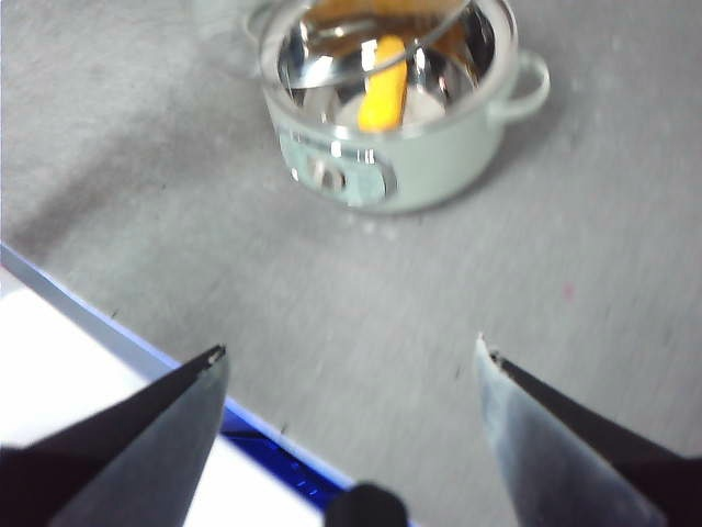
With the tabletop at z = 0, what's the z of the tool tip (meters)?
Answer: 0.324 meters.
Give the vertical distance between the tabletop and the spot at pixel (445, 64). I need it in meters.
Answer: 0.065 meters.
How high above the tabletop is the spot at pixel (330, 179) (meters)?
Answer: 0.084 meters.
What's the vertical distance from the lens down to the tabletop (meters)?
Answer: 0.447 meters.
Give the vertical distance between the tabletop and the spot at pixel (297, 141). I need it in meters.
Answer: 0.106 meters.
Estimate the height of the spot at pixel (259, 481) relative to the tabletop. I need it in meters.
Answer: 0.000 meters.
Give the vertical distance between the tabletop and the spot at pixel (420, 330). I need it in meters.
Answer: 0.000 meters.
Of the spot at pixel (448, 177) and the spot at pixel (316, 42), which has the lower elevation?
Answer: The spot at pixel (448, 177).
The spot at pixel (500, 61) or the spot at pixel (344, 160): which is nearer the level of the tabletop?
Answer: The spot at pixel (344, 160).
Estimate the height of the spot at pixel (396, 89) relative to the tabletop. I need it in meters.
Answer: 0.072 meters.
